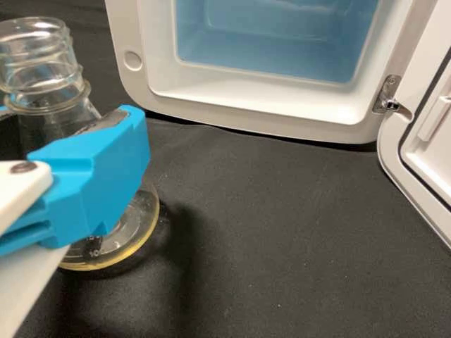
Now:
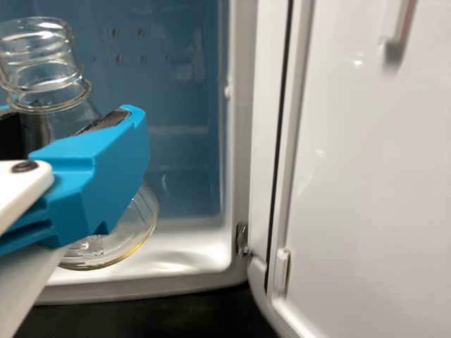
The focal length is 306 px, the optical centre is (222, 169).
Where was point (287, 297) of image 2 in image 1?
[428, 148]
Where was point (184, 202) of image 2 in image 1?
[313, 66]
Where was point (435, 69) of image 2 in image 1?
out of view
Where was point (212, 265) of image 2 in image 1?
[341, 119]
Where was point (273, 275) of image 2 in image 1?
[421, 124]
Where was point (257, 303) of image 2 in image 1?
[381, 159]
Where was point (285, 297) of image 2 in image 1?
[424, 148]
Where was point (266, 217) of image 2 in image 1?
[437, 60]
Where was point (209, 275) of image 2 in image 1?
[336, 127]
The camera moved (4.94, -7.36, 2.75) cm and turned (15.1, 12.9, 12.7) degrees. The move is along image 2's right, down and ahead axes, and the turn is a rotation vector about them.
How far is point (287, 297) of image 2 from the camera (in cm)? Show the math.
In image 1: (428, 148)
Lens distortion: small
With the camera's turn undone = (428, 148) rotated by (-15.1, -12.9, -12.7) degrees = (340, 194)
Shift in y = 194 - 297 = -103 px
Pixels from centre = 194 - 169 = 25 px
Depth = (focal length * move down - pixels from centre * move ahead) / shift = (306 * (-7.36) - 25 * 2.75) / (-103) = (-2252.16 - 68.75) / (-103) = -2320.91 / (-103) = 22.5 cm
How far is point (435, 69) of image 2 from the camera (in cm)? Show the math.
In image 1: out of view, so can't triangulate
Depth ≈ 11.5 cm
